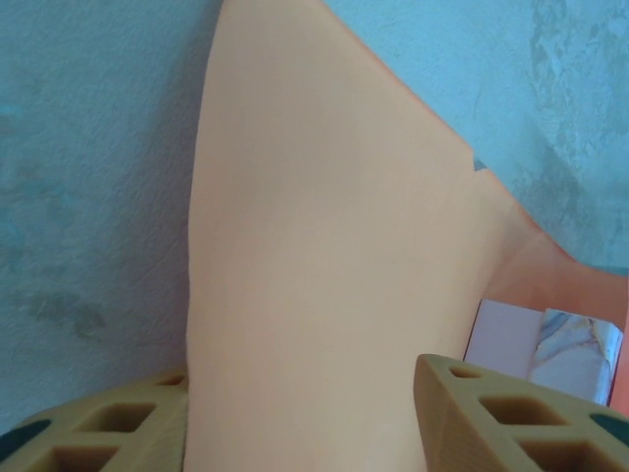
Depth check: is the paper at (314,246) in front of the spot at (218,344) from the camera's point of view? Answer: no
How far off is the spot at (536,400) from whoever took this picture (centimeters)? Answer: 6.8 cm
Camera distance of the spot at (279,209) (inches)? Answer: 5.5 in
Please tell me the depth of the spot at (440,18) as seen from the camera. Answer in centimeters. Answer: 19.0 cm
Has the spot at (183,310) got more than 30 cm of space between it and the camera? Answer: no
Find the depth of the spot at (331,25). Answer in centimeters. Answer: 14.8 cm
